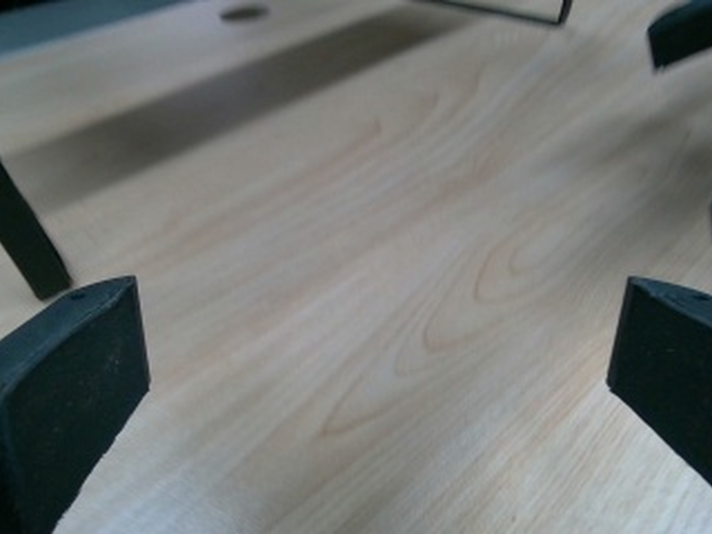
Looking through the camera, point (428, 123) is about 45 cm away.
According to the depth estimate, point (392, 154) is 41 cm from the camera.
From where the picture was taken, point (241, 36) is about 69 cm away.
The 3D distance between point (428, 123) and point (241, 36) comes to 39 cm.
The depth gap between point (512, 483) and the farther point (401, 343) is 6 cm.
